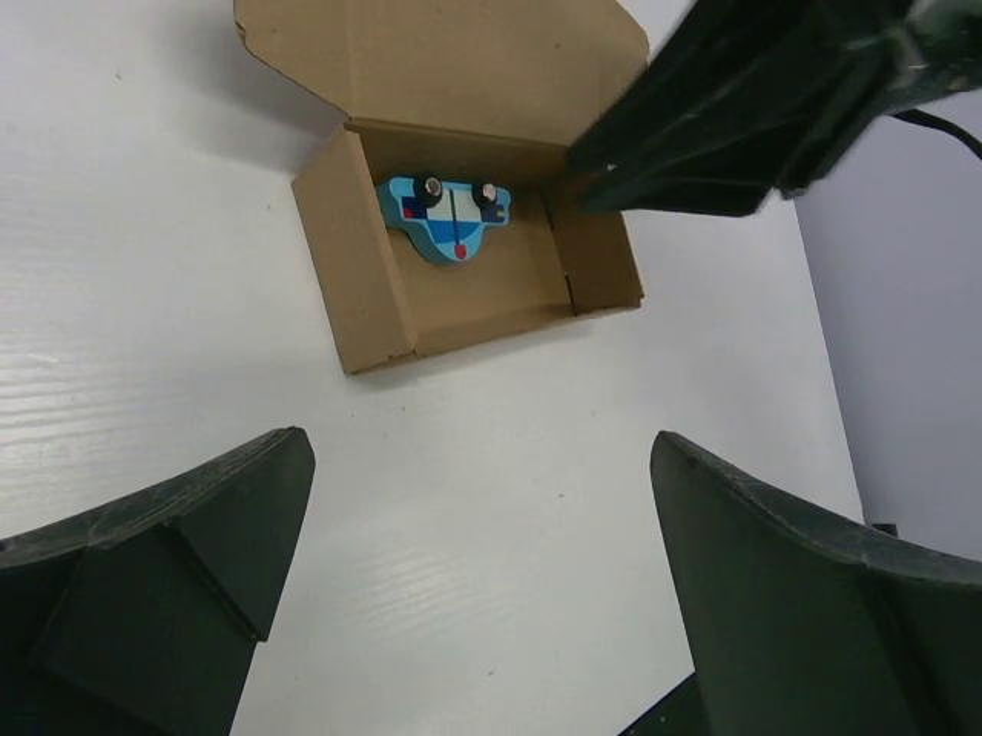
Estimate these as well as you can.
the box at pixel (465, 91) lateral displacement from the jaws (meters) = 0.012 to the left
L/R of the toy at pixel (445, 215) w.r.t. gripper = left
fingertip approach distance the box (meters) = 0.190
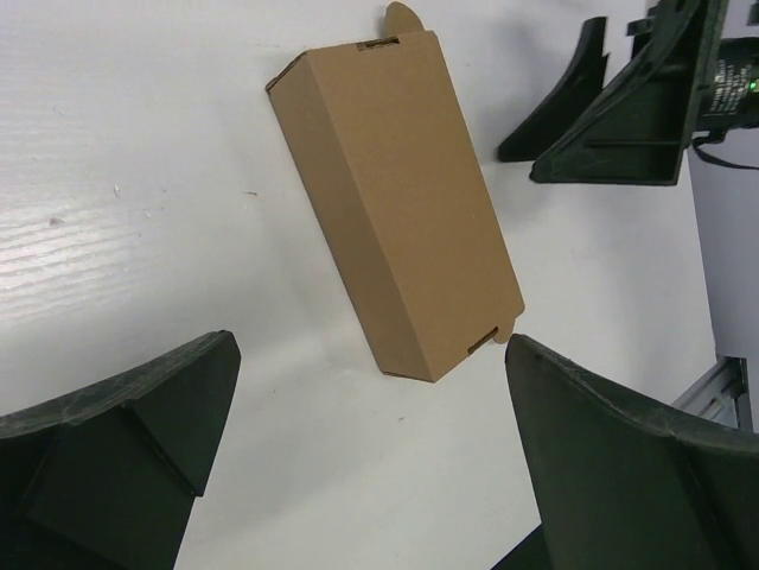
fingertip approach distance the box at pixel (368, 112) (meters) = 0.138
